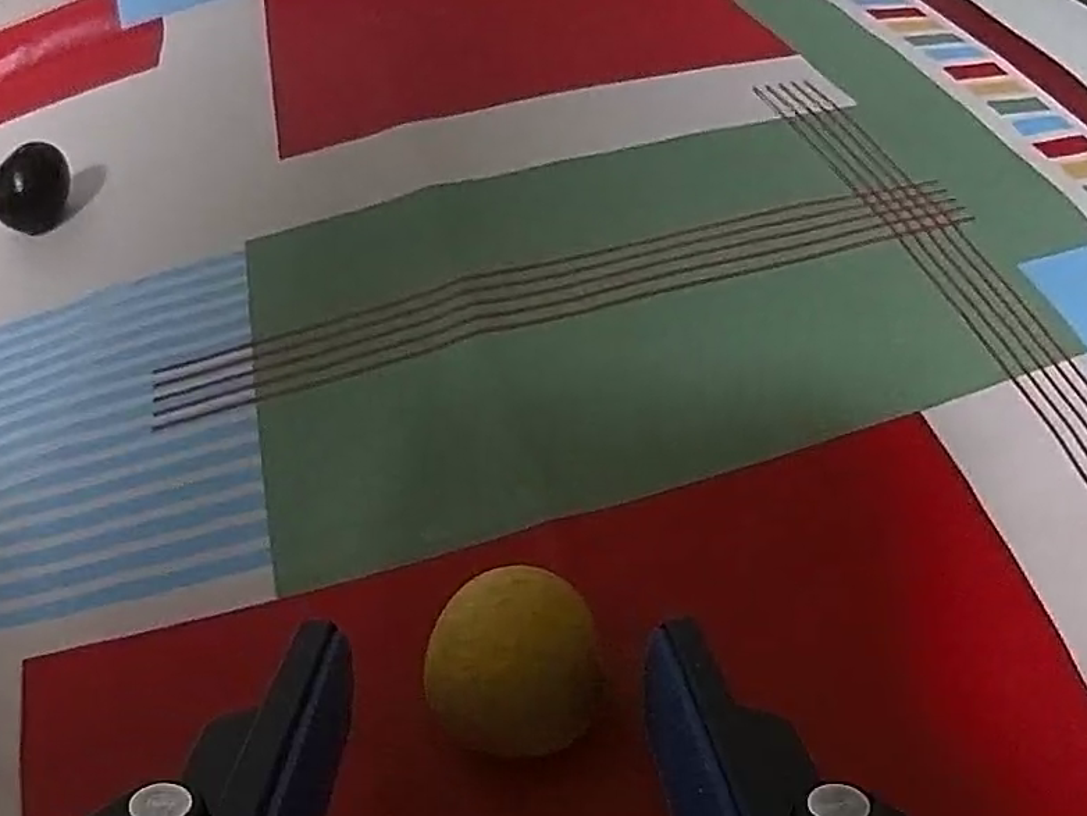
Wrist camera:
If the camera focused exactly on the dull yellow-brown round fruit at [510, 662], would the dark fruit at [32, 180] be blurred because it lies in front of the focus or behind the focus?
a) behind the focus
b) in front of the focus
a)
In image pixels, stepping by dx = x of the dull yellow-brown round fruit at [510, 662] minus x of the dark fruit at [32, 180] moves you which way, right or left?
a) right
b) left
a)
If this photo were flipped top to bottom, would the dull yellow-brown round fruit at [510, 662] appear to the left or right of the dark fruit at [32, 180]?
a) right
b) left
a)
Would the dull yellow-brown round fruit at [510, 662] need a longer hook than the dark fruit at [32, 180] to pull it in to the camera?
a) yes
b) no
b)
